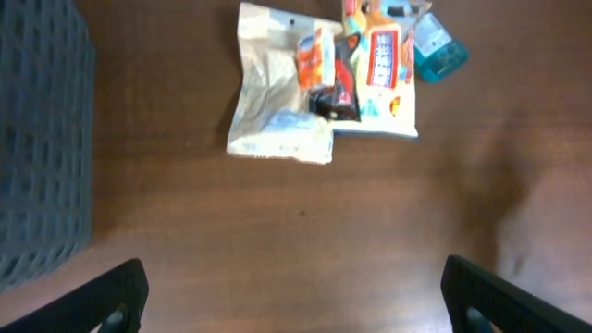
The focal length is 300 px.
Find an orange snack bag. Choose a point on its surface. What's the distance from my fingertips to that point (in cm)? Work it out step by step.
Where the fingertips would meet: pixel (293, 273), depth ≈ 9.5 cm
Orange snack bag: pixel (317, 43), depth ≈ 40.0 cm
Forward = object depth − fingertip depth = 40.0 − 9.5 = 30.5 cm
Right of the fingertips ≈ 2.9 cm
Down from the fingertips ≈ -19.9 cm
Total distance = √(forward² + right² + down²) = √(30.5² + 2.9² + (-19.9)²) = 36.5 cm
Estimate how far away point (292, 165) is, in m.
0.438
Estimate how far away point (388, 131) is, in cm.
44.3
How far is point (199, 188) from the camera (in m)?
0.418
